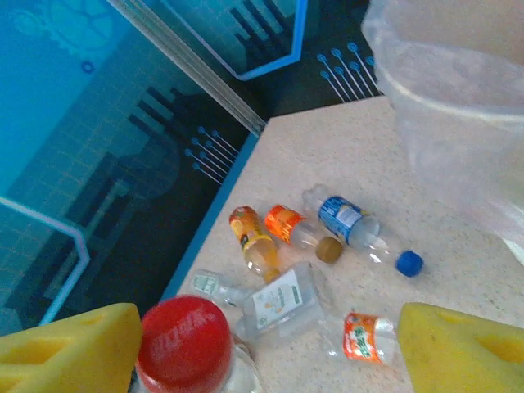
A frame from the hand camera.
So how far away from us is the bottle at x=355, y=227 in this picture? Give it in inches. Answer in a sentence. The distance from the camera to the bottle at x=355, y=227 is 18 in.
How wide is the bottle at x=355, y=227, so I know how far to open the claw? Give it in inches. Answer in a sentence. The bottle at x=355, y=227 has a width of 2 in.
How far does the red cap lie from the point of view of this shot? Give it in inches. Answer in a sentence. The red cap has a depth from the camera of 4 in.
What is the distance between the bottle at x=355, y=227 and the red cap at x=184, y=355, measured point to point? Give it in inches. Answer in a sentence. Between the bottle at x=355, y=227 and the red cap at x=184, y=355, the distance is 15 in.
